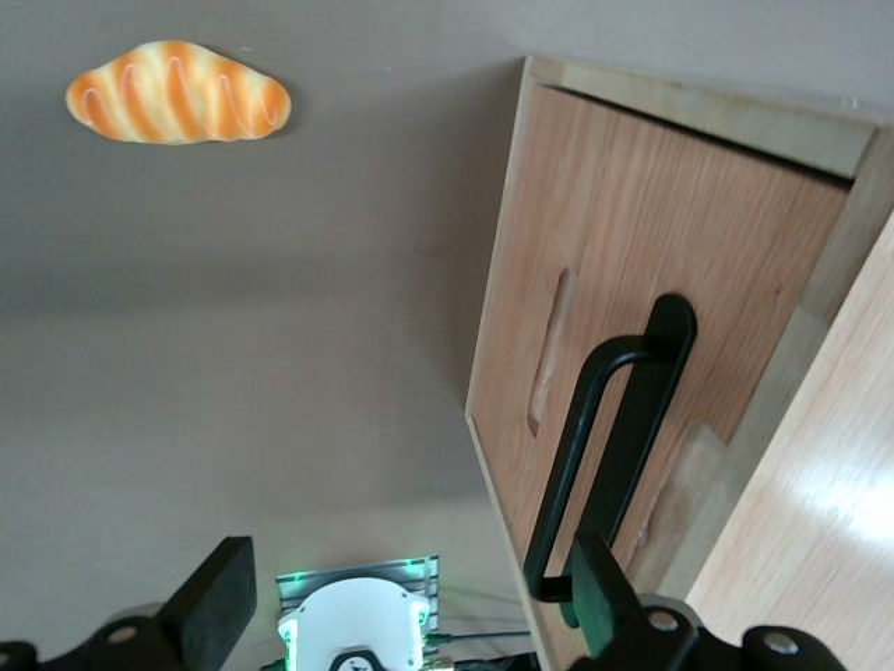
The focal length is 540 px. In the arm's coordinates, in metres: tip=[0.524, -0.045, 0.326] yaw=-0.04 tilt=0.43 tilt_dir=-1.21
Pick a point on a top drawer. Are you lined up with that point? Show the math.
Top drawer: at (629, 252)
Where the gripper would land: (362, 198)
Offset right in the picture: about 0.122 m
Offset up in the picture: about 0.029 m (as if seen from straight overhead; perspective puts the point's pixel below the landing spot)
Picture right, in the arm's axes = (cos(yaw), sin(yaw)) = (cos(-0.04), sin(-0.04)) = (0.999, -0.040)
Picture up, in the arm's axes = (-sin(yaw), cos(yaw)) = (0.040, 0.999)
Move = offset right * picture right + offset up * picture up = 0.122 * (0.999, -0.040) + 0.029 * (0.040, 0.999) = (0.123, 0.024) m
New position = tip + move = (0.524, -0.045) + (0.123, 0.024) = (0.647, -0.021) m
Distance to move = sqrt(0.123^2 + 0.024^2) = 0.125 m
Lined up (within 0.02 m)? 0.125 >= 0.02, so no
